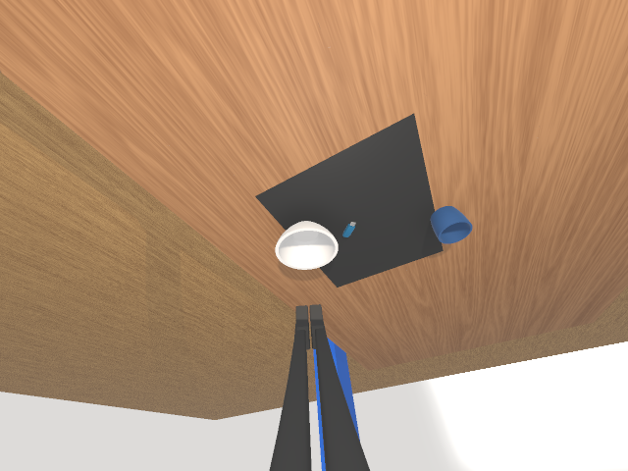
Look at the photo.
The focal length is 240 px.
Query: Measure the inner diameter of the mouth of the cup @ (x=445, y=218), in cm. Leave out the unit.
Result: 4.4
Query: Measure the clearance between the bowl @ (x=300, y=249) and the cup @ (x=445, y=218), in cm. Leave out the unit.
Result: 15.4
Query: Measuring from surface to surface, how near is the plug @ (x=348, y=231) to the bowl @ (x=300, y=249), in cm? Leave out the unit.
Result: 2.8
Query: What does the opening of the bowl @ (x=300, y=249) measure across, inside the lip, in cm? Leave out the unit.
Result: 8.6
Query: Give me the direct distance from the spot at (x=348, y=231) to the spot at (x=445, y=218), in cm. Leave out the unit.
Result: 14.5
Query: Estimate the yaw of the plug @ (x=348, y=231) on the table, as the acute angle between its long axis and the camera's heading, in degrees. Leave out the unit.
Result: 24
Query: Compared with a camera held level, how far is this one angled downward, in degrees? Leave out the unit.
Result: 44
